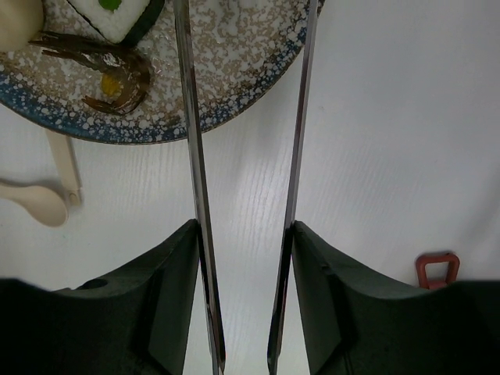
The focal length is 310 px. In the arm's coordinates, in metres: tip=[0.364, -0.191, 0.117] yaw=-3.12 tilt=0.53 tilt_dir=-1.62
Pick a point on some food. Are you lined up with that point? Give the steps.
Food: pixel (21, 16)
Where the gripper would land: (243, 170)
Gap right in the picture ≈ -0.134 m
Gap up in the picture ≈ 0.103 m
Picture right, in the arm's axes = (cos(yaw), sin(yaw)) = (cos(-3.12), sin(-3.12)) = (-1.000, -0.022)
Picture up, in the arm's axes = (-sin(yaw), cos(yaw)) = (0.022, -1.000)
Move = gap right × picture right + gap up × picture up = -0.134 × (-1.000, -0.022) + 0.103 × (0.022, -1.000) = (0.136, -0.100) m
Target = tip + move = (0.364, -0.191) + (0.136, -0.100) = (0.500, -0.291) m
Distance to move = √(0.136² + (-0.100)²) = 0.169 m
Lined up (within 0.02 m)? 0.169 ≥ 0.02, so no
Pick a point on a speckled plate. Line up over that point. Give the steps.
Speckled plate: pixel (248, 41)
Where the gripper would land: (243, 170)
Gap right in the picture ≈ 0.003 m
Gap up in the picture ≈ 0.095 m
Picture right, in the arm's axes = (cos(yaw), sin(yaw)) = (cos(-3.12), sin(-3.12)) = (-1.000, -0.022)
Picture up, in the arm's axes = (-sin(yaw), cos(yaw)) = (0.022, -1.000)
Move = gap right × picture right + gap up × picture up = 0.003 × (-1.000, -0.022) + 0.095 × (0.022, -1.000) = (-0.001, -0.095) m
Target = tip + move = (0.364, -0.191) + (-0.001, -0.095) = (0.363, -0.286) m
Distance to move = √((-0.001)² + (-0.095)²) = 0.095 m
Lined up before moving (within 0.02 m)? 0.095 ≥ 0.02, so no
